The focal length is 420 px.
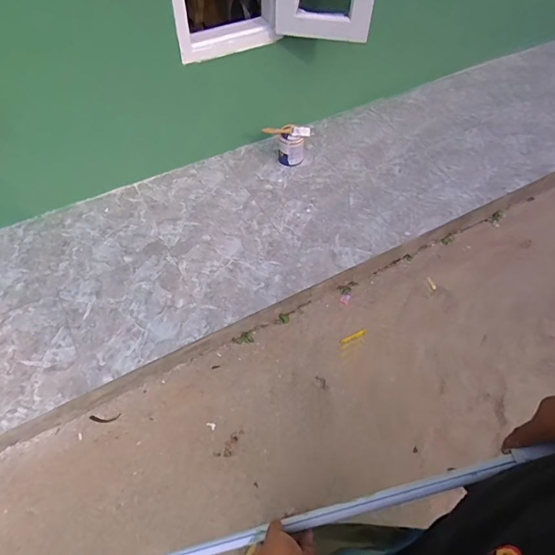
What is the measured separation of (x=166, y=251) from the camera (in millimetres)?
1545

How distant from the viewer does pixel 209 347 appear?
1.457 m

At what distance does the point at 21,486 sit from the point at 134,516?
0.348 metres

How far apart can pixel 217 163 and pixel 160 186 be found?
26.7 cm

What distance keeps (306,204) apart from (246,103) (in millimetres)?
555

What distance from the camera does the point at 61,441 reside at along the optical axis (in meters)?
1.279

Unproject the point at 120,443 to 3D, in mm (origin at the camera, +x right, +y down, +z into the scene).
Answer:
(-482, 510, 1280)

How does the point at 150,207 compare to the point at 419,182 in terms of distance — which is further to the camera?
the point at 419,182

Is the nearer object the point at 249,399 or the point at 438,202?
the point at 249,399

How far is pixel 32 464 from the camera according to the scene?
124.0cm

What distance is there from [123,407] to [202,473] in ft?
1.095

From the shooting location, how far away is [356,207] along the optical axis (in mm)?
1718

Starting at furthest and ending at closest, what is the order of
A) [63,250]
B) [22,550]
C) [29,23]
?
1. [63,250]
2. [29,23]
3. [22,550]

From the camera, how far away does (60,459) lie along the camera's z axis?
1.249 m

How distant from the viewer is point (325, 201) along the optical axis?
1731mm

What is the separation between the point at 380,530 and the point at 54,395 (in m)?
0.993

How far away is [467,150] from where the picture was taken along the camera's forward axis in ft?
6.595

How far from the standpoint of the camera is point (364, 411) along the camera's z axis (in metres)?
1.361

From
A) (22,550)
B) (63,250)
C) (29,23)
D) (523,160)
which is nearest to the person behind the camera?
(22,550)

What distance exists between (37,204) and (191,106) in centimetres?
74.7

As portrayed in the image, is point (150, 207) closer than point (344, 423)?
No

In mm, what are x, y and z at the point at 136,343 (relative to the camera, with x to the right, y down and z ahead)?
(-455, 211, 1339)

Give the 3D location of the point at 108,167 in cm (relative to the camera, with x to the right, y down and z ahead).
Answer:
(-71.6, -46.9, 176.8)
